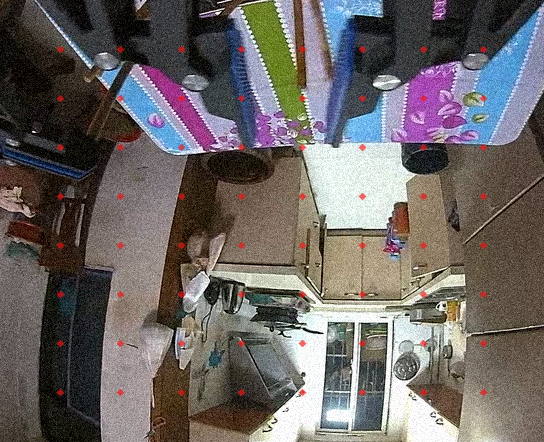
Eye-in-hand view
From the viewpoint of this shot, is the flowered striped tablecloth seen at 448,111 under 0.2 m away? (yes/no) No.
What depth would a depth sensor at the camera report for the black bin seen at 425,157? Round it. About 1.4 m.
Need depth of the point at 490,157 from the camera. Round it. About 0.7 m.
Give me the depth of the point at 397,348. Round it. About 2.8 m.
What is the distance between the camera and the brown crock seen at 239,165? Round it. About 1.7 m.
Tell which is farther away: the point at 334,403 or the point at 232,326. The point at 334,403.
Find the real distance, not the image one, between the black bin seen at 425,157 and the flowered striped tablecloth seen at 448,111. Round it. About 1.1 m.
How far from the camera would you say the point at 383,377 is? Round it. About 2.9 m.
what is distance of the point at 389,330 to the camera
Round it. About 3.0 m.
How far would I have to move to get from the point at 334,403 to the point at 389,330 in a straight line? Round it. About 1.0 m.
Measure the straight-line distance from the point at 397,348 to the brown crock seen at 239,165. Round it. About 2.5 m.
